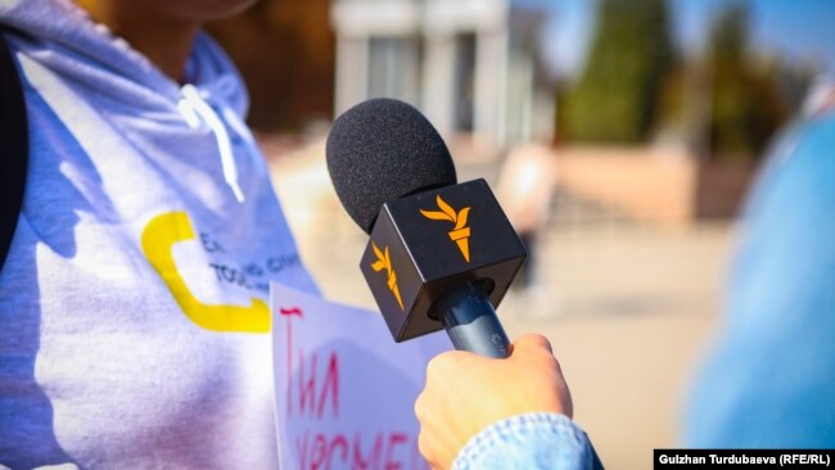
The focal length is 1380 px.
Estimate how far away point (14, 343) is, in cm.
73.9
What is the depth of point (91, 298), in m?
0.76
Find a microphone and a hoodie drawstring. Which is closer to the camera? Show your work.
Microphone: pixel (423, 227), depth ≈ 70.9 cm
Hoodie drawstring: pixel (219, 130), depth ≈ 87.5 cm
Compare the depths: 70.9 < 87.5
Answer: microphone
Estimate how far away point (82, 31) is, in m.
0.80
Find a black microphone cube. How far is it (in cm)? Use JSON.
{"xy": [438, 253], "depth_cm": 70.1}
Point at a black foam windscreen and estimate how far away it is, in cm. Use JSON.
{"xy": [384, 157], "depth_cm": 77.4}
